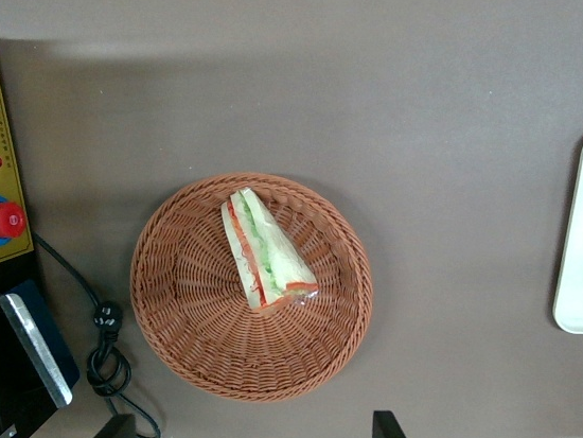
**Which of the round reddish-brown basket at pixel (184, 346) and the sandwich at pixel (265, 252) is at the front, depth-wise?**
Closer: the sandwich

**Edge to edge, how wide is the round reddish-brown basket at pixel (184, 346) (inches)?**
About 11.4 in.

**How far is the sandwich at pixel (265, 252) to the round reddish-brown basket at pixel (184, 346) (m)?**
Approximately 0.202 m.

